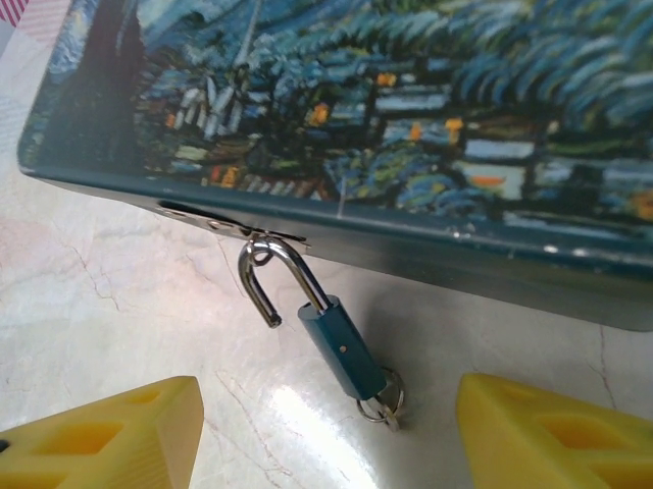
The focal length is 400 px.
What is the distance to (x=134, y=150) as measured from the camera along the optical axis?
0.267 feet

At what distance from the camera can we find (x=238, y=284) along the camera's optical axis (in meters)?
0.16

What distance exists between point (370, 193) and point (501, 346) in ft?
0.25

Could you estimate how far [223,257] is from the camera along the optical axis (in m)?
0.17

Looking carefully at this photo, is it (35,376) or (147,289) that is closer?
(147,289)

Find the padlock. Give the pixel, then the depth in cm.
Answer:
(342, 351), 9.8 cm

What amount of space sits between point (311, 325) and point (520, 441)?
51 millimetres

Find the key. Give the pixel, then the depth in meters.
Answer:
[381, 404], 0.112 meters

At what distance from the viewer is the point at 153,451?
71 mm

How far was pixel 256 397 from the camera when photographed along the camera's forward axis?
0.14 metres

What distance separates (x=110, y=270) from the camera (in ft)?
0.71

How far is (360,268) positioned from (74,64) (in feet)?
0.34

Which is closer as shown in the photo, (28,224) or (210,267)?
(210,267)

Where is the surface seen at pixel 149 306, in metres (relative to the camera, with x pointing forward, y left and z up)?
(0.190, 0.082, -0.029)

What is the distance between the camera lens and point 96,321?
0.21 m

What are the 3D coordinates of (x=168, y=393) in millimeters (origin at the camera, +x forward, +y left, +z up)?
(81, 31, -30)

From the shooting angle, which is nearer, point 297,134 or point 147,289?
point 297,134

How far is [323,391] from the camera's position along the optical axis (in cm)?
12.7

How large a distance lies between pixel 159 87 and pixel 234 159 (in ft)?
0.11
